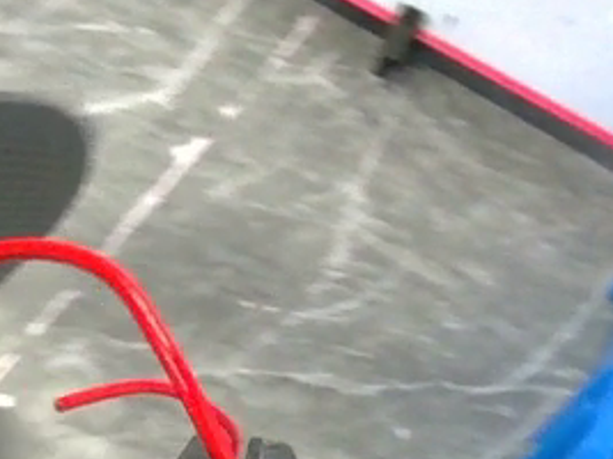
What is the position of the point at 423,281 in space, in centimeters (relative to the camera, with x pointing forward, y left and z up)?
(50.1, -5.8, -2.6)

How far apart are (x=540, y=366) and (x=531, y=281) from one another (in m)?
0.05

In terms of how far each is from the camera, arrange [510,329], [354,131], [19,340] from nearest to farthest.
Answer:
[19,340] < [510,329] < [354,131]

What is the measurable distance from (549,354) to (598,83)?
147mm

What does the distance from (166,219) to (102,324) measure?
68 millimetres

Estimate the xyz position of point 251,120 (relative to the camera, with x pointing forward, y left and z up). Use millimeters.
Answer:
(536, 30, 57)

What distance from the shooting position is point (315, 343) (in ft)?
1.53

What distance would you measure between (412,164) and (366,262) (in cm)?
7.3

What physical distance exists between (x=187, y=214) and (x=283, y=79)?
10.9cm

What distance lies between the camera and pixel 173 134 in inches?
20.42

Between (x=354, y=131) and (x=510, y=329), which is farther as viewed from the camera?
(x=354, y=131)

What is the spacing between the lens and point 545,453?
0.39 metres

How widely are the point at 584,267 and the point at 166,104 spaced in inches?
9.28

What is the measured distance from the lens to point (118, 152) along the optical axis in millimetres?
505

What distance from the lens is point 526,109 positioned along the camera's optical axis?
587 mm

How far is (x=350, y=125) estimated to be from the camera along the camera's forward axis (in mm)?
550

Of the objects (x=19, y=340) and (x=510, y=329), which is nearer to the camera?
(x=19, y=340)

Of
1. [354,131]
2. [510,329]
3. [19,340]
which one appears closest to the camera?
[19,340]

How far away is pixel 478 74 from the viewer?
59.5 cm

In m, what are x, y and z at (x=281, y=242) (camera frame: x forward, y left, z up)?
(0.496, 0.013, -0.007)

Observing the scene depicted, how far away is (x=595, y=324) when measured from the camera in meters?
0.51

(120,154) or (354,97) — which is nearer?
(120,154)

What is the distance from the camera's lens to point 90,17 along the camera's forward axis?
0.55 metres
